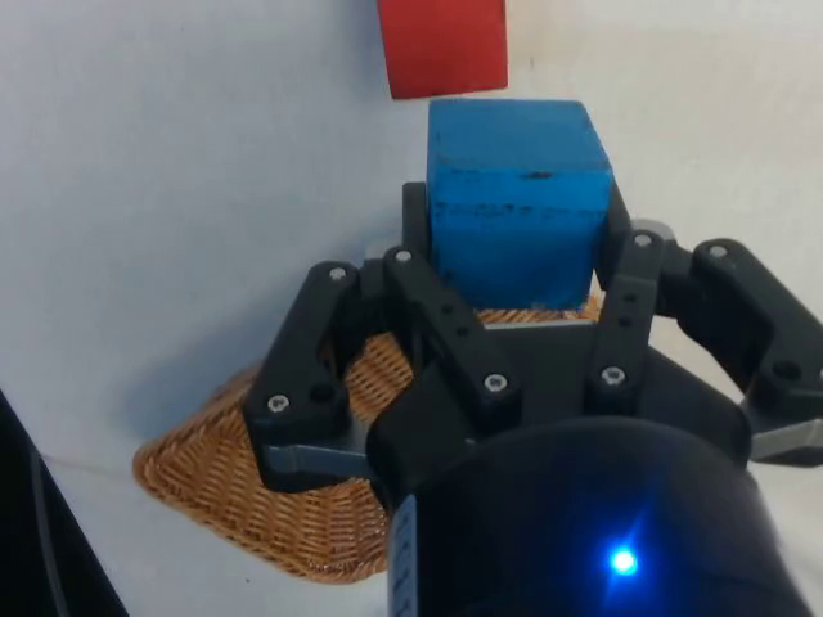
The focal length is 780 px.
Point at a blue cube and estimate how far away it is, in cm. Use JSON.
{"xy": [518, 183], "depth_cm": 18.5}
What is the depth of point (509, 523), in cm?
10.8
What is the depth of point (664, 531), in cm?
10.4
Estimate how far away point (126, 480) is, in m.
0.591
